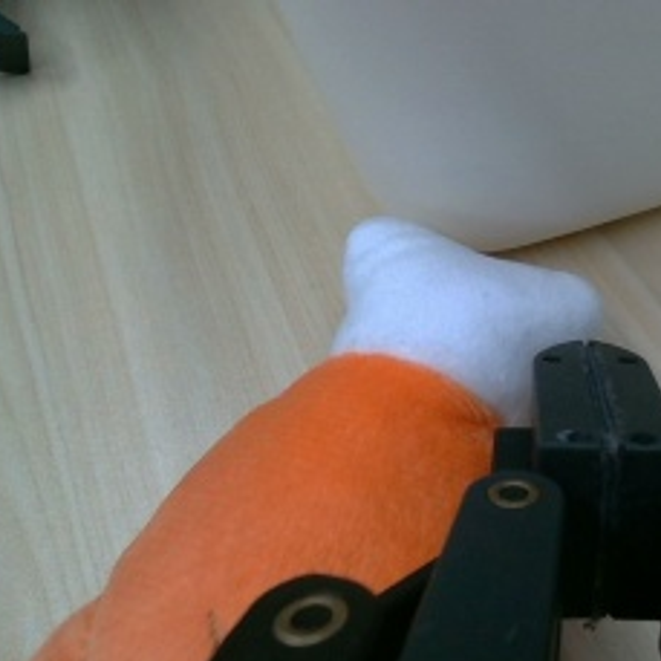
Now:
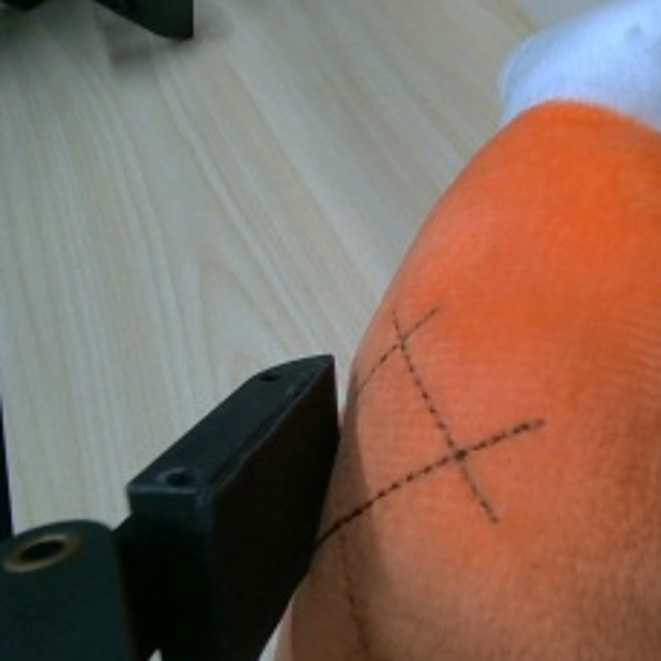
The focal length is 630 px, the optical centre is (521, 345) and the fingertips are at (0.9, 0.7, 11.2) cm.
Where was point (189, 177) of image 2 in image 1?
out of view
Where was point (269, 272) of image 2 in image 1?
[41, 383]
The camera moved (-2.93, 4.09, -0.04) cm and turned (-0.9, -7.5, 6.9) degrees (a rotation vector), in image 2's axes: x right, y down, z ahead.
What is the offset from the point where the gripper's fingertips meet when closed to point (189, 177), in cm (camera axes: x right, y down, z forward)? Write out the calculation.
Match in image 1: out of view, so can't triangulate
Depth ≈ 20.8 cm
Right of the camera = (x − centre x) × depth / focal length = (189 − 521) × 20.8 / 630 = -11.0 cm
Down from the camera = (y − centre y) × depth / focal length = (177 − 345) × 20.8 / 630 = -5.5 cm
From the fingertips = (right, down, depth) − fingertips = (-11.0, -5.5, 20.8) − (0.9, 0.7, 11.2) = (-11.9, -6.2, 9.6) cm
Would closing now pinch that exact spot? no
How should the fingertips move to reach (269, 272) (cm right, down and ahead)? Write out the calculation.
Match in image 1: (41, 383)
Lens distortion: small
Corrected for the turn = (41, 383) rotated by (0.9, 7.5, -6.9) degrees = (167, 418)
Parallax in y = 418 − 272 = 146 px
Pixels from centre = 418 − 345 = 73 px
Depth = (focal length × move down − pixels from centre × move ahead) / parallax = (630 × 4.09 − 73 × (-0.04)) / 146 = (2576.7 − (-2.92)) / 146 = 2579.62 / 146 = 17.7 cm
Right of the camera = (x − centre x) × depth / focal length = (269 − 521) × 17.7 / 630 = -7.1 cm
Down from the camera = (y − centre y) × depth / focal length = (272 − 345) × 17.7 / 630 = -2.1 cm
From the fingertips = (right, down, depth) − fingertips = (-7.1, -2.1, 17.7) − (0.9, 0.7, 11.2) = (-8.0, -2.8, 6.5) cm
Would closing now pinch that exact spot? no
